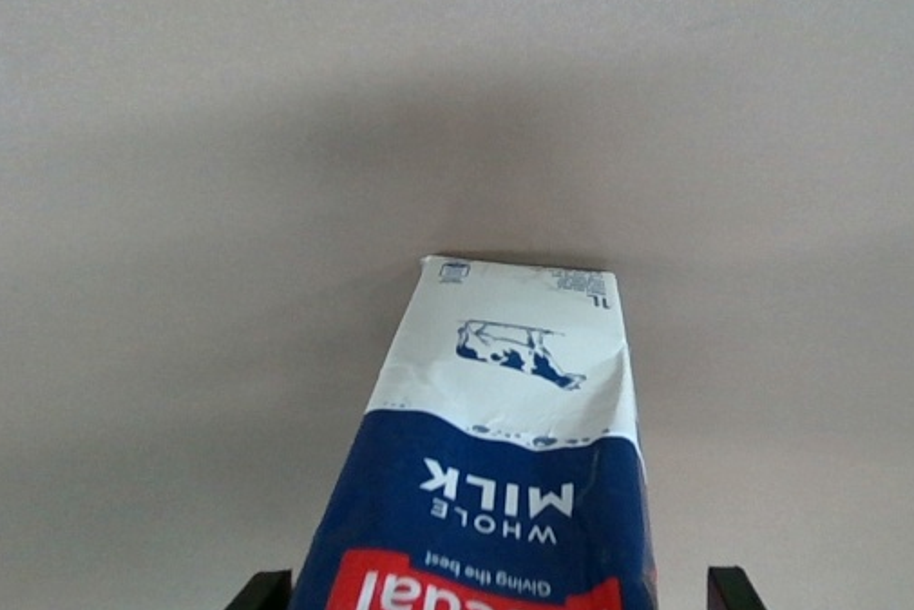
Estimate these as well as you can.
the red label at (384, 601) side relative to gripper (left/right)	left
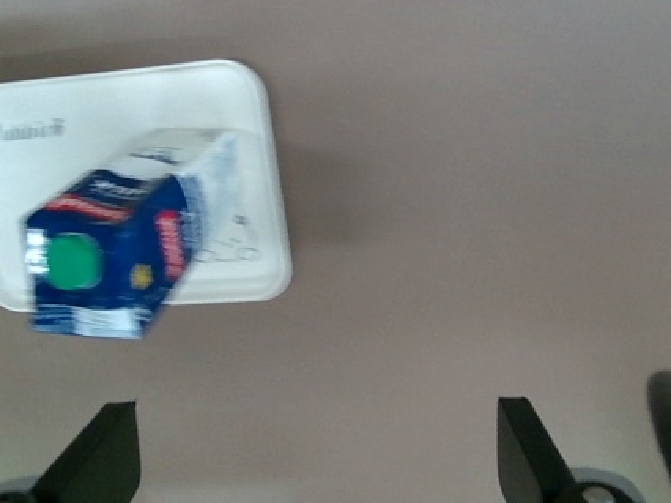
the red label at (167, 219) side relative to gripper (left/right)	left
